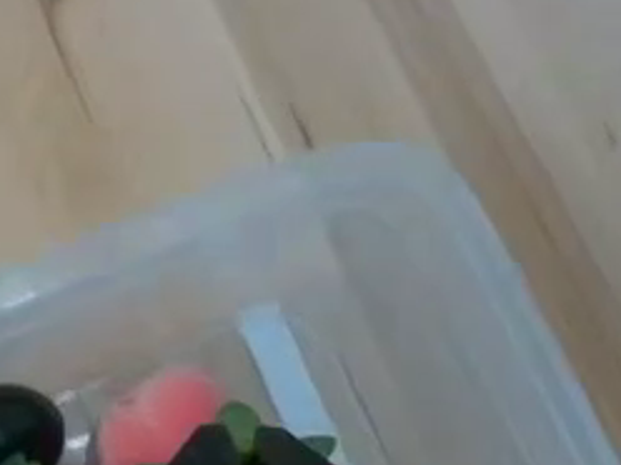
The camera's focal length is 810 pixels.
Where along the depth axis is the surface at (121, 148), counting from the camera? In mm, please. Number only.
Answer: 210
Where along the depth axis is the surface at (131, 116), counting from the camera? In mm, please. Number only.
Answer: 214
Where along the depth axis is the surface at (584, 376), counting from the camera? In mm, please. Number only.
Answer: 233
